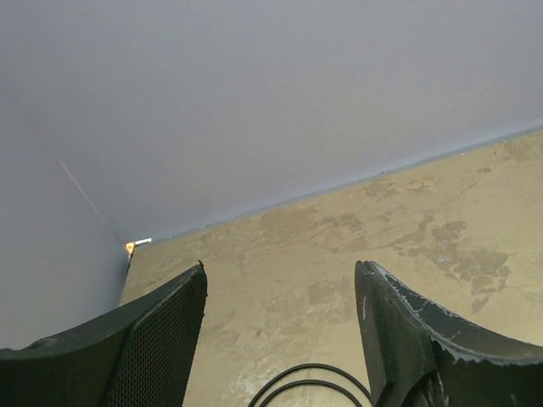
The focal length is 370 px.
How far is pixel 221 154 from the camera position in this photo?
70.6cm

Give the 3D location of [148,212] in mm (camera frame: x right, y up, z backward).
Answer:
(-248, -18, -765)

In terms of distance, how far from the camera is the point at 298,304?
541 mm

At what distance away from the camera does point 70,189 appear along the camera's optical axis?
27.06 inches

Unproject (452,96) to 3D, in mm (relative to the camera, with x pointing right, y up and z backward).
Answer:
(351, 208, -675)

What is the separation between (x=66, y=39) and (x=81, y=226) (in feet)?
1.01

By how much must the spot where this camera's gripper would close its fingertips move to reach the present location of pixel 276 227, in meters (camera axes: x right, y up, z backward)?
(0.004, -0.020, -0.547)

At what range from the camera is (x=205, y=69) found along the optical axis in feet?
2.02

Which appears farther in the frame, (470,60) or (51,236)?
(470,60)

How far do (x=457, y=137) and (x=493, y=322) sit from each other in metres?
0.43

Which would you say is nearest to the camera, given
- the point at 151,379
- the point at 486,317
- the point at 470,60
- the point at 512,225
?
the point at 151,379

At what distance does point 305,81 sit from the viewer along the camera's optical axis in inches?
25.22

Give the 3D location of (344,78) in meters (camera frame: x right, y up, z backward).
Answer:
(0.130, 0.223, -0.641)

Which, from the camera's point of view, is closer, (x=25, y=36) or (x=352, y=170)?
(x=25, y=36)

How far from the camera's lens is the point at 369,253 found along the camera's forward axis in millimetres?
577

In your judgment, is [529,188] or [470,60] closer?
[529,188]

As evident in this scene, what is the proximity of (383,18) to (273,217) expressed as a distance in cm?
40.2

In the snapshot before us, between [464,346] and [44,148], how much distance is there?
73.2 cm

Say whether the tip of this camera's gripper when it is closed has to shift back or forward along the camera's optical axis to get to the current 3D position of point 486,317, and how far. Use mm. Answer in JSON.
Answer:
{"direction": "forward", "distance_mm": 289}

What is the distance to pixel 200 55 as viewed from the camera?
60.4cm

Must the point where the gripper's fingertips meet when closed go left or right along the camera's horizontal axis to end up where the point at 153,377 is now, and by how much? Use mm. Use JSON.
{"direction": "left", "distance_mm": 34}

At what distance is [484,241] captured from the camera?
0.53 m

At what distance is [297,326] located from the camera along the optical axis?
20.20 inches

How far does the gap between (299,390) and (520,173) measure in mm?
531

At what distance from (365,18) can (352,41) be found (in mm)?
40

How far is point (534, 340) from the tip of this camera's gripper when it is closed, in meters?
0.42

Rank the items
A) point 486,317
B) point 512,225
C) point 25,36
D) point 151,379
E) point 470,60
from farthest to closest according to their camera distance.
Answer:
point 470,60
point 25,36
point 512,225
point 486,317
point 151,379
